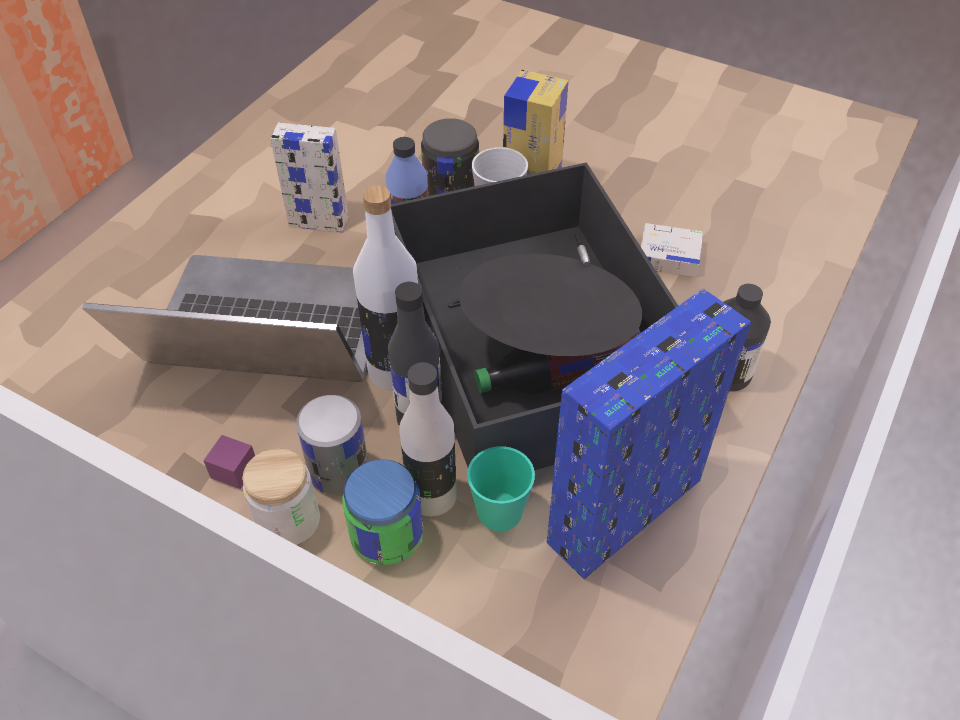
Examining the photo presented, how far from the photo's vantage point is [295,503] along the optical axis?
1.022m

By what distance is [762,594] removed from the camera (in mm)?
1738

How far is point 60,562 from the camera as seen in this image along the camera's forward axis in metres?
1.011

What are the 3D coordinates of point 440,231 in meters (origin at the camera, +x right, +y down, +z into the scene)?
(-0.057, -0.186, 1.350)

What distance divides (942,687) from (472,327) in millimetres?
1071

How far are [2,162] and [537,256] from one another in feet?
5.142

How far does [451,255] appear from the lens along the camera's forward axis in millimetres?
1393

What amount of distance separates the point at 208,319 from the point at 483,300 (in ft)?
1.102

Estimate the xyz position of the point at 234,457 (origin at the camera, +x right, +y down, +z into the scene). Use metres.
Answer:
(-0.294, 0.117, 1.118)

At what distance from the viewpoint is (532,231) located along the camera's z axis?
1.410 metres

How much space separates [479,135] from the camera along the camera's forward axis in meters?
1.587

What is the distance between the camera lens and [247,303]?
131.9cm

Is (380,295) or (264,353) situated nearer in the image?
(380,295)

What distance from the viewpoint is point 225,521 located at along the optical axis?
66.6cm

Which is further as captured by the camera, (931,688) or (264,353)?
(931,688)

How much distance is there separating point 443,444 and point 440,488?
8.2 centimetres

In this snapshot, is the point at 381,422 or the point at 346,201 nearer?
the point at 381,422
